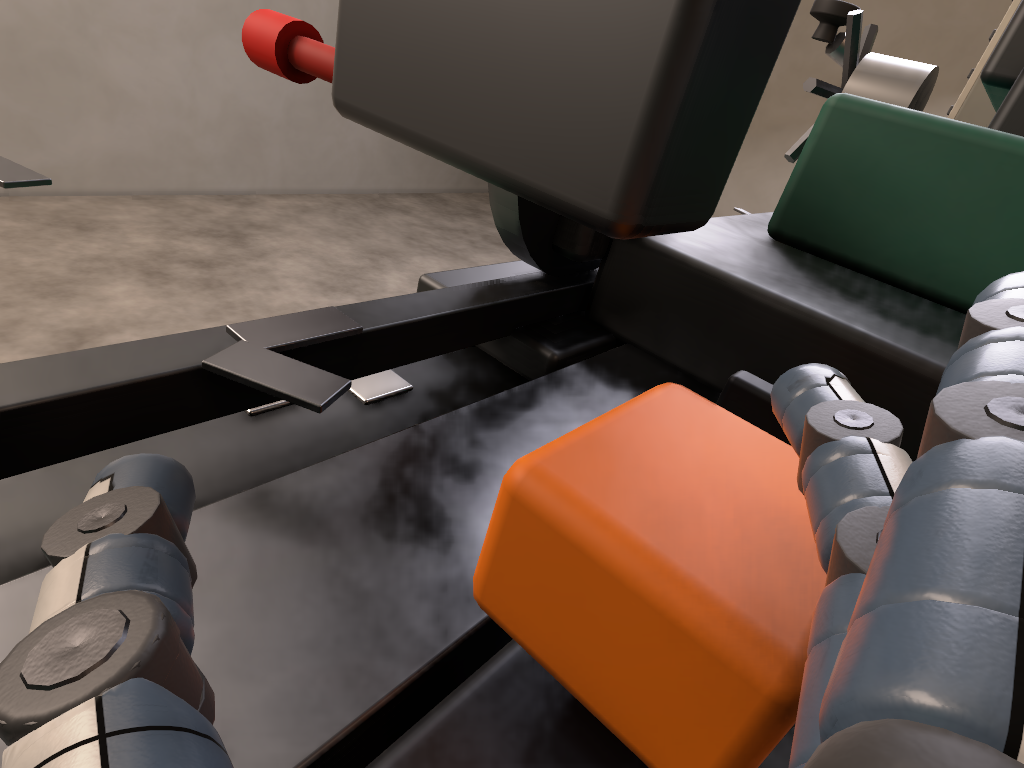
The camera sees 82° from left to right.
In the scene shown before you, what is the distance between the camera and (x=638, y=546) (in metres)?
0.131

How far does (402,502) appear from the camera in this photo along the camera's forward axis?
0.782 feet

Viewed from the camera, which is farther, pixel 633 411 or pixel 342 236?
pixel 342 236

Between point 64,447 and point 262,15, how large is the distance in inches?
13.54

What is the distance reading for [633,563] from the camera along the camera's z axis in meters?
0.129

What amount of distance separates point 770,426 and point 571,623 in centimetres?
18.1

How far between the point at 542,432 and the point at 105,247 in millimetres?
2760

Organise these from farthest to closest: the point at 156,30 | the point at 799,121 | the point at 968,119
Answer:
1. the point at 799,121
2. the point at 156,30
3. the point at 968,119

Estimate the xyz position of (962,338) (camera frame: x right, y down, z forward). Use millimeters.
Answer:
(73, -7, 96)

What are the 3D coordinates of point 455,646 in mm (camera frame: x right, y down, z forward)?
(-18, 84, 190)

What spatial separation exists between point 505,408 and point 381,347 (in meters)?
0.074

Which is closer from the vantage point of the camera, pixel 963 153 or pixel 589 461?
pixel 589 461

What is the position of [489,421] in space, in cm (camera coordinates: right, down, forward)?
(-1.2, 1.9, 30.4)

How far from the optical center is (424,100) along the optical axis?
246 mm

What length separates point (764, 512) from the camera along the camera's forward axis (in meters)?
0.153

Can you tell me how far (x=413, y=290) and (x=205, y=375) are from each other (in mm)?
2615

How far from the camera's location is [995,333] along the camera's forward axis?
0.087 m

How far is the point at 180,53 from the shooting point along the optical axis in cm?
282.5

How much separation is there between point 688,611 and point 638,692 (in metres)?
0.028

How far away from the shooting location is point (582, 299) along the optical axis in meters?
0.460

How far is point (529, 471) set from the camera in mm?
146

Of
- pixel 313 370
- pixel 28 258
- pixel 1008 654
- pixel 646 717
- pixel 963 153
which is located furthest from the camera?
pixel 28 258

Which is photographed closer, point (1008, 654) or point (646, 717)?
point (1008, 654)
